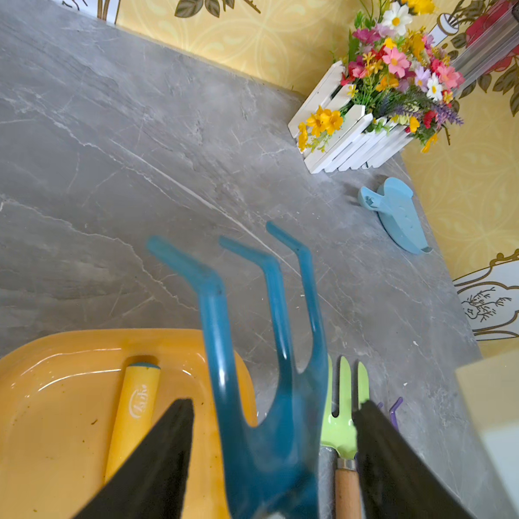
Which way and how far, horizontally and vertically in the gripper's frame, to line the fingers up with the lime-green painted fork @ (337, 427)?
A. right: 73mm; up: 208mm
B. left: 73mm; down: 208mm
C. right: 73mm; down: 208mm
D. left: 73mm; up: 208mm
C
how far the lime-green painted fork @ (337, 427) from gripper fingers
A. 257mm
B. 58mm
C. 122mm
A
